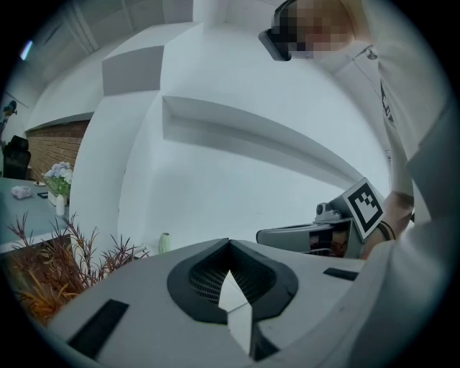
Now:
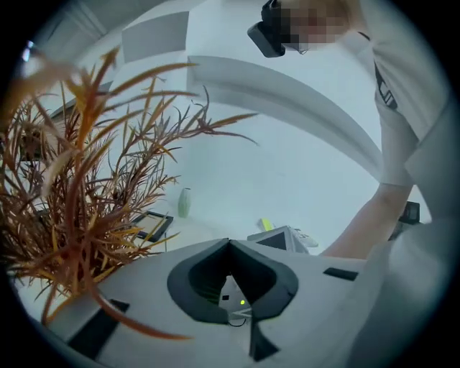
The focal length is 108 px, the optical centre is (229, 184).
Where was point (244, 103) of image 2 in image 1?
[221, 145]
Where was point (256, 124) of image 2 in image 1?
[233, 166]
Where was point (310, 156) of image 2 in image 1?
[287, 192]
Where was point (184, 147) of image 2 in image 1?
[162, 190]
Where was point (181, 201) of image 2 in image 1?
[161, 245]
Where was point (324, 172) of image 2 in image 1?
[301, 205]
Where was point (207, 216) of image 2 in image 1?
hidden
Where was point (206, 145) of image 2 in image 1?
[184, 189]
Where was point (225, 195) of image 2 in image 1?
[203, 237]
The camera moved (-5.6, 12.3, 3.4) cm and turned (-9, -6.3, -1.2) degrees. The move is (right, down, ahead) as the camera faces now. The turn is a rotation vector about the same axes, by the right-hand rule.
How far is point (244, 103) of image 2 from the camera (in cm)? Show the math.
In image 1: (221, 145)
Lens distortion: too large to triangulate
Depth ~ 47.9 cm
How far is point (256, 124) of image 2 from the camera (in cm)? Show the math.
In image 1: (233, 166)
Lens distortion: too large to triangulate
Depth ~ 49.4 cm
